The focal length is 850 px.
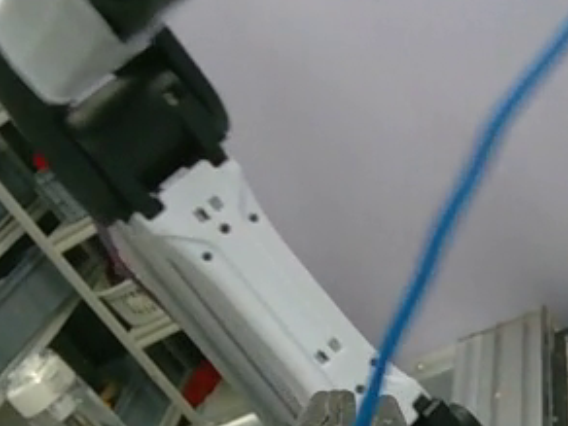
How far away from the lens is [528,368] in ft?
2.35

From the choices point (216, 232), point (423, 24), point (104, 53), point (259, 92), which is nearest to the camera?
point (104, 53)

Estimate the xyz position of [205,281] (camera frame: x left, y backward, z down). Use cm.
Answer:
(4.3, -48.6, 3.9)

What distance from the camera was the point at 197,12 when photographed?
0.73 metres

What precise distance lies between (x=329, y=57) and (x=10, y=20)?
354 mm

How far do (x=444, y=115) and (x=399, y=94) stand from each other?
0.136ft

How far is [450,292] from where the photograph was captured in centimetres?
79.4

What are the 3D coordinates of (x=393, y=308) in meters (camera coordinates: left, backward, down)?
(-0.108, -0.816, 0.093)

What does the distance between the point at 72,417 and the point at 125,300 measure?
1.84 metres

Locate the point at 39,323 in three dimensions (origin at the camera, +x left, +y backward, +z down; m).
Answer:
(0.730, -2.640, 0.341)

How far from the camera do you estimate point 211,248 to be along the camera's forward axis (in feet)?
1.56

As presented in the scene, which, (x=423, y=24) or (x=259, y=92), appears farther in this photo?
(x=259, y=92)

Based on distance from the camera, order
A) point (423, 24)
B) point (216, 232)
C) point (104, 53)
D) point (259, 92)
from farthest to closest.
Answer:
point (259, 92) > point (423, 24) > point (216, 232) > point (104, 53)

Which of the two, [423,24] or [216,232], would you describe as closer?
[216,232]

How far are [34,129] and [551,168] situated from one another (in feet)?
1.44

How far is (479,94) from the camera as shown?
69.6 cm

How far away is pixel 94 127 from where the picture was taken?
0.46 meters

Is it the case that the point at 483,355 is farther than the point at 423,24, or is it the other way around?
the point at 483,355

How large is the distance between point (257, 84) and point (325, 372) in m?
0.34

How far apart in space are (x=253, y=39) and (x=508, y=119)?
0.22 m

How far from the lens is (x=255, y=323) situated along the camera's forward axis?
478 millimetres

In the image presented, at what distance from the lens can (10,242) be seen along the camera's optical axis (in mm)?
2648

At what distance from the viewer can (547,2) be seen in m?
0.65
